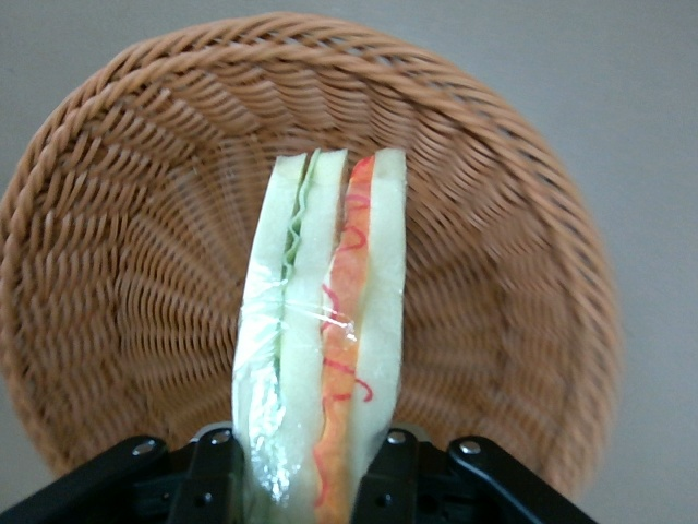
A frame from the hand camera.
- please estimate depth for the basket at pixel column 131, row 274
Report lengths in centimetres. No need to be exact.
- Roughly 24 cm.
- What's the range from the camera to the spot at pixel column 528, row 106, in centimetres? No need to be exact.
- 21 cm or so.
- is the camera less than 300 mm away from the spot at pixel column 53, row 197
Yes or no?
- yes
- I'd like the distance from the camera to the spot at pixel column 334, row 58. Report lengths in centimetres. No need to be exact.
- Around 16 cm.
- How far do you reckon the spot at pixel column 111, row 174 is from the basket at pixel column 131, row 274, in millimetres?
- It's about 60 mm.
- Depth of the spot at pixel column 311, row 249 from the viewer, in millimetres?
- The spot at pixel column 311, row 249 sits about 130 mm away.
